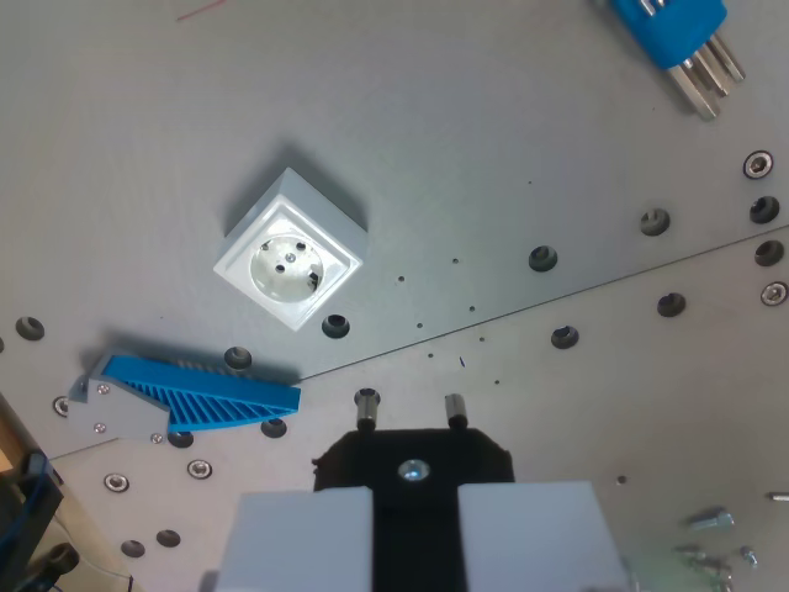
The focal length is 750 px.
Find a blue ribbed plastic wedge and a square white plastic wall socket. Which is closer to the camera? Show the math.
Blue ribbed plastic wedge: at (204, 400), depth ≈ 48.2 cm
Square white plastic wall socket: at (294, 249), depth ≈ 42.7 cm
Comparison: 42.7 < 48.2
Closer: square white plastic wall socket
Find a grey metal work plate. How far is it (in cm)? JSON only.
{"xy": [488, 130], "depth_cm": 42.9}
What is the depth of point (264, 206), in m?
0.41
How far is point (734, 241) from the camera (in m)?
0.47
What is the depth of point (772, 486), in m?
0.57
